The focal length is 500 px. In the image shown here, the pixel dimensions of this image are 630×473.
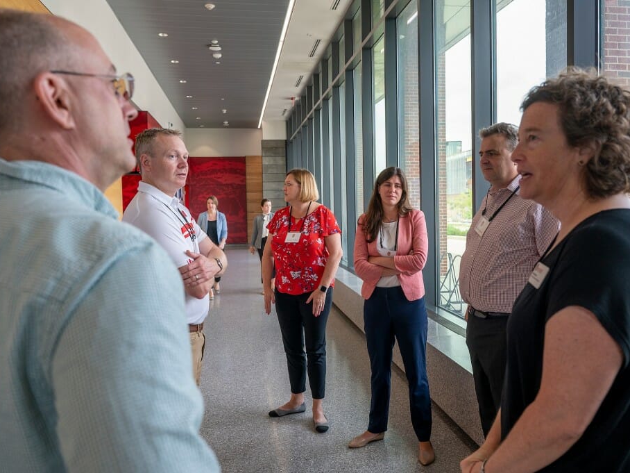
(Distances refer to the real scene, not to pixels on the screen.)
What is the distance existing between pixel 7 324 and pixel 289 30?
892 centimetres

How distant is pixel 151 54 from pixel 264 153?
896 cm

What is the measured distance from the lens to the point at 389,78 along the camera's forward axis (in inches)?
239

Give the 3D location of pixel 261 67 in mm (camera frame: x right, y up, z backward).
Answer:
(-1172, 3741, -11177)

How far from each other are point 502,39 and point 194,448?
3887mm

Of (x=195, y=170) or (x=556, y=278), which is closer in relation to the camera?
(x=556, y=278)

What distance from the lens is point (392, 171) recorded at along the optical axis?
3.34 metres

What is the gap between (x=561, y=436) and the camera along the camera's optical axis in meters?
1.00

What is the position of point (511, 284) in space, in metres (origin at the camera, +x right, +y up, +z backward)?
(0.89, -0.22, -2.27)

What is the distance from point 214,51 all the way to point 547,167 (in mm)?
9694

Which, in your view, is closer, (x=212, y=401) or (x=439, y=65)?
(x=212, y=401)

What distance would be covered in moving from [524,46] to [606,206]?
271 centimetres

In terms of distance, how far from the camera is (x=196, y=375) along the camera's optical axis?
2718mm

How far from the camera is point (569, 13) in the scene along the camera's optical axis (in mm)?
2536

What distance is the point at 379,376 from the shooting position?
10.4 ft

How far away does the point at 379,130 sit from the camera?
7076 millimetres

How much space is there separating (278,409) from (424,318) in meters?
1.38

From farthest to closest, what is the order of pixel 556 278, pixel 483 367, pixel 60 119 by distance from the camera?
1. pixel 483 367
2. pixel 556 278
3. pixel 60 119

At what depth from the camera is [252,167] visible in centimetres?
2015

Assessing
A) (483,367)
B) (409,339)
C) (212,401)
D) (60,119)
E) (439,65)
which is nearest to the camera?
(60,119)

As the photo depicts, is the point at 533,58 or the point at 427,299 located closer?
the point at 533,58

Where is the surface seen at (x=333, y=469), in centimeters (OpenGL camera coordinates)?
(11, -136, -294)

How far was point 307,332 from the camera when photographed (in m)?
3.59
